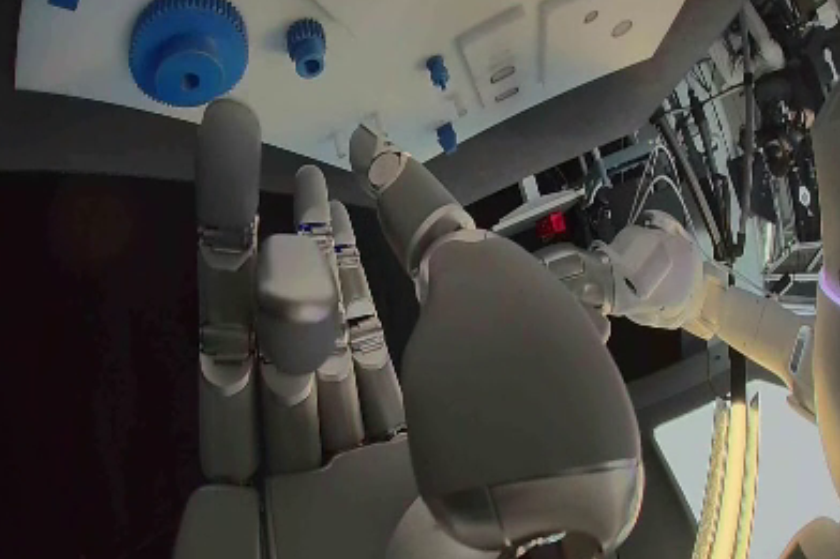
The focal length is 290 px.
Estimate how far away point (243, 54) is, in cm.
11.6
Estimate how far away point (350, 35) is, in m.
0.149
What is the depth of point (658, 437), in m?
1.592
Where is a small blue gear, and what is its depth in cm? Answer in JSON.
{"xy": [307, 46], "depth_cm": 12.8}
